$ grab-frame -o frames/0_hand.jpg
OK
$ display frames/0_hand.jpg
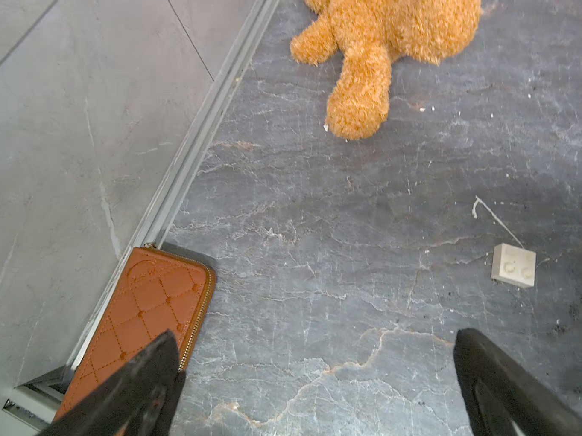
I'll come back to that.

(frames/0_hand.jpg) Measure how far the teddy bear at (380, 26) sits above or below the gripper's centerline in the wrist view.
up 0.099 meters
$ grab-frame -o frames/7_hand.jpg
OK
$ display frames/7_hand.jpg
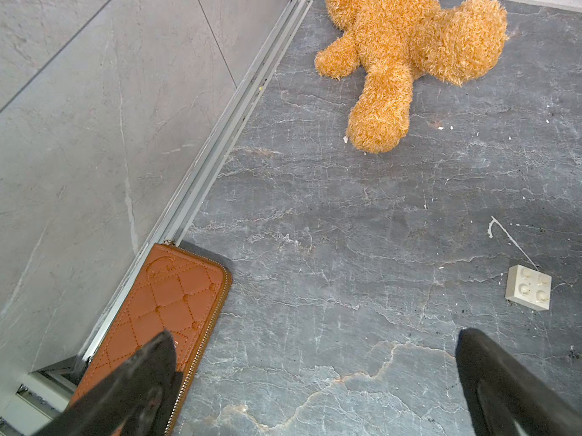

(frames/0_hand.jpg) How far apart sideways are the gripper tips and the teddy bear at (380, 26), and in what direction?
right 0.075 meters
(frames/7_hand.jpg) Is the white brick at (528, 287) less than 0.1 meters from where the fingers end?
no
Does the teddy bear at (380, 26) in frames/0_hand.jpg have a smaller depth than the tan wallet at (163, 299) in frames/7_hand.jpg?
no
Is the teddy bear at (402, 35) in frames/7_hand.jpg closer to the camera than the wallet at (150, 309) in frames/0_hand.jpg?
no
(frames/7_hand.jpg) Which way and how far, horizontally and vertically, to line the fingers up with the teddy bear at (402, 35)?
right 0.105 meters and up 0.089 meters
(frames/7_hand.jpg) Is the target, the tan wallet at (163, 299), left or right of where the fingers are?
left
